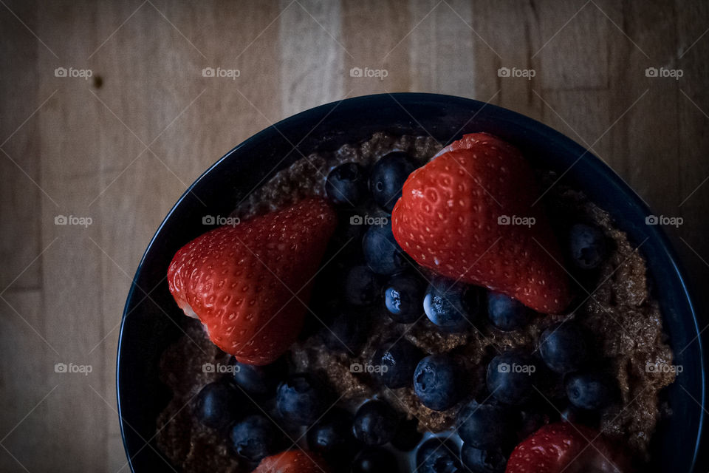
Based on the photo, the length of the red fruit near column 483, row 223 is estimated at 0.048 metres.
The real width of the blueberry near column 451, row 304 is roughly 0.014 metres.
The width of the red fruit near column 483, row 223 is 0.033 metres.
